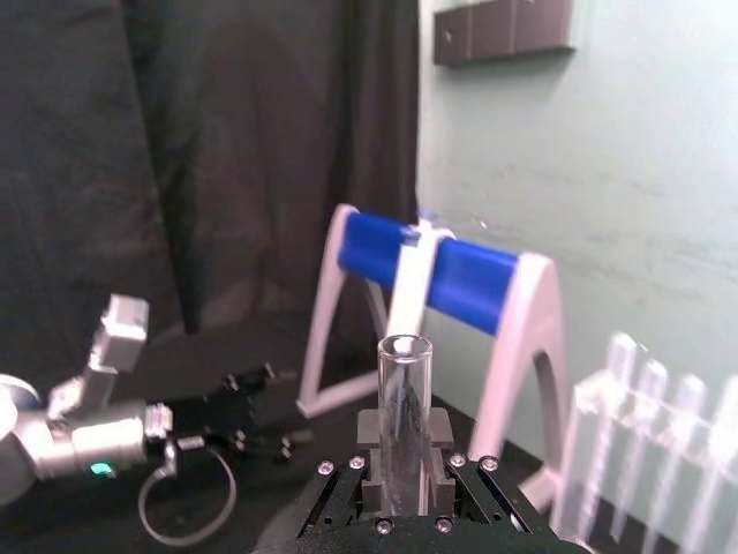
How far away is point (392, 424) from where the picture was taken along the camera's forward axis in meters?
0.138

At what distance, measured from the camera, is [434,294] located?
431 millimetres

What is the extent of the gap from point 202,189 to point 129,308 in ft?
1.591

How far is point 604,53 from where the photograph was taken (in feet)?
2.057

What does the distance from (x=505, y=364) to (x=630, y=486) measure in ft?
0.415

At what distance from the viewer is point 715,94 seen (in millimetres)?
546

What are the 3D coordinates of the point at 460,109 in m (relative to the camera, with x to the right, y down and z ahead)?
(0.170, -0.311, 0.834)

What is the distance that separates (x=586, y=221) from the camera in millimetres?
707

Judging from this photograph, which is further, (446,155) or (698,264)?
(446,155)

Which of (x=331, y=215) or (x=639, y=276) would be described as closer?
(x=639, y=276)

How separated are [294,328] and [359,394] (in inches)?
9.56

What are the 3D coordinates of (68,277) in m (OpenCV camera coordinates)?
(-0.459, -0.001, 0.689)

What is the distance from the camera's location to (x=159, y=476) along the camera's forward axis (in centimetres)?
38.9

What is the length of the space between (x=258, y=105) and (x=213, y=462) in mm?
567

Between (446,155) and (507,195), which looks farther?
(446,155)

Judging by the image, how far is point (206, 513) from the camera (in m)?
0.459

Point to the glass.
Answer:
(404,392)

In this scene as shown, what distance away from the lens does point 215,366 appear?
72.5 cm
